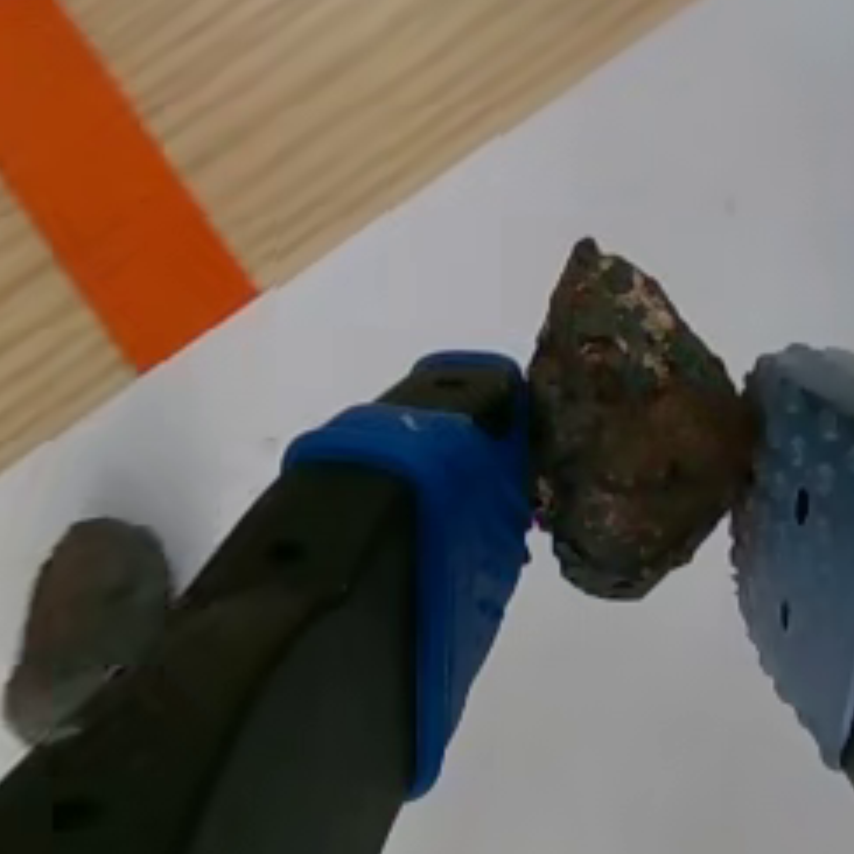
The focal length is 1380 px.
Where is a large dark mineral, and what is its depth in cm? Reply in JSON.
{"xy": [645, 435], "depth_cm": 12.9}
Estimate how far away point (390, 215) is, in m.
0.186
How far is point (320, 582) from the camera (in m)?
0.097
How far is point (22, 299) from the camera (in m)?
0.183
